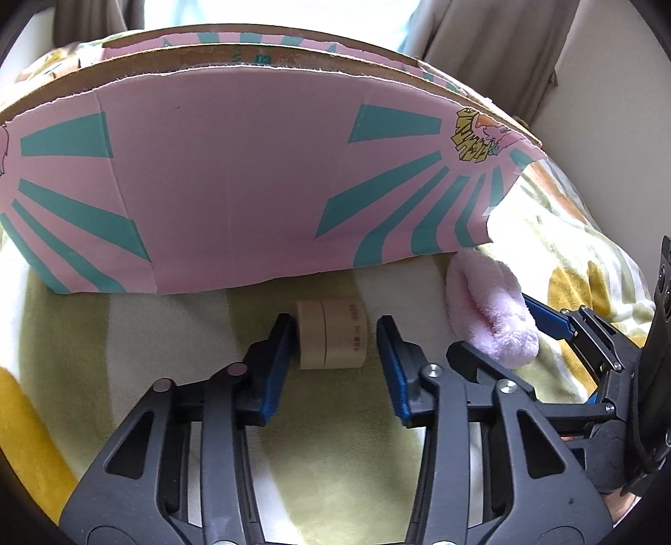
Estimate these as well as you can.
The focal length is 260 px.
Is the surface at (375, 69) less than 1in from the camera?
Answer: nope
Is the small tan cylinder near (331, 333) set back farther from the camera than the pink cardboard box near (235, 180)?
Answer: yep
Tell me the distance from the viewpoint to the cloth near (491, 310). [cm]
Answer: around 11.9cm
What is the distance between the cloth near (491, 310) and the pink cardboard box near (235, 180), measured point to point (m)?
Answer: around 0.134m
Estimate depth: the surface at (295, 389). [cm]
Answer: around 10.7cm
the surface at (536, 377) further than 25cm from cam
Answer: nope
